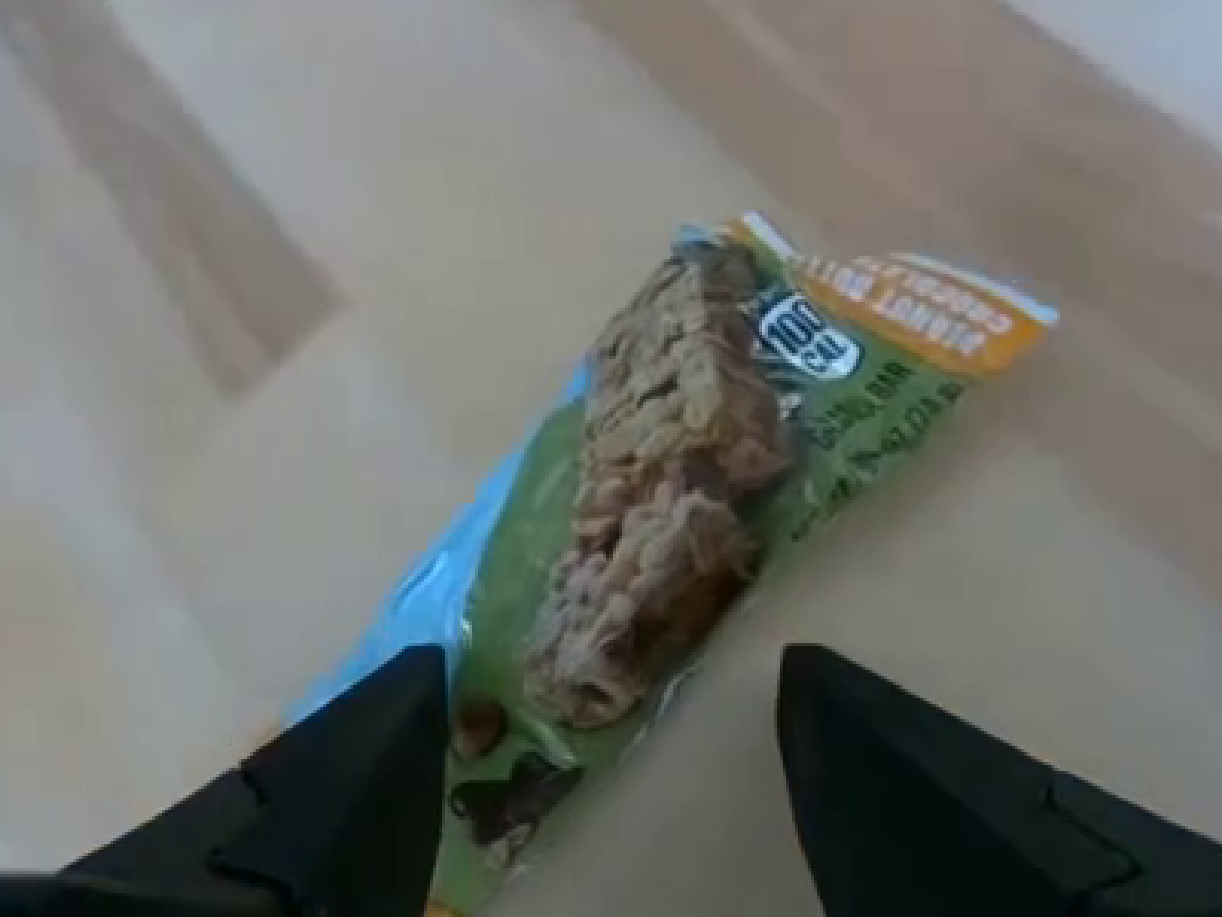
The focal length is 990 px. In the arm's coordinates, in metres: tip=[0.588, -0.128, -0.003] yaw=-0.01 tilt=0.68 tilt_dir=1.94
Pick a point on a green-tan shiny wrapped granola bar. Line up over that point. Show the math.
Green-tan shiny wrapped granola bar: pixel (693, 488)
Spot straight below the gripper: (622, 697)
Error right in the picture ≈ 0.011 m
Error up in the picture ≈ 0.018 m
Picture right, in the arm's axes = (cos(yaw), sin(yaw)) = (cos(-0.01), sin(-0.01)) = (1.000, -0.010)
Picture up, in the arm's axes = (-sin(yaw), cos(yaw)) = (0.010, 1.000)
Move = error right × picture right + error up × picture up = 0.011 × (1.000, -0.010) + 0.018 × (0.010, 1.000) = (0.011, 0.018) m
Target = tip + move = (0.588, -0.128) + (0.011, 0.018) = (0.599, -0.110) m
Length of the move = √(0.011² + 0.018²) = 0.021 m
Lined up already (within 0.02 m)? 0.021 ≥ 0.02, so no
